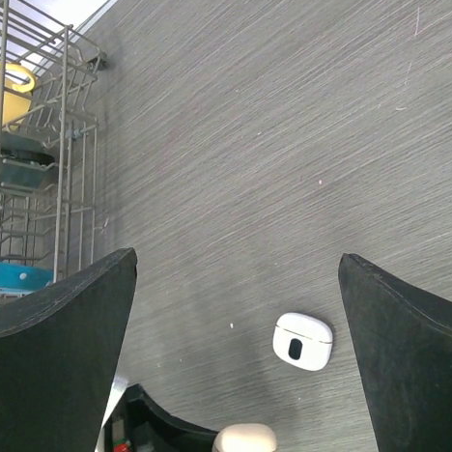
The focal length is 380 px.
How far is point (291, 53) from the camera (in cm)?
39.9
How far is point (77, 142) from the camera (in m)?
0.563
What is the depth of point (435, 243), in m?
0.305
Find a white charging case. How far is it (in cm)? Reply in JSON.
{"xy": [302, 338], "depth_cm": 32.8}
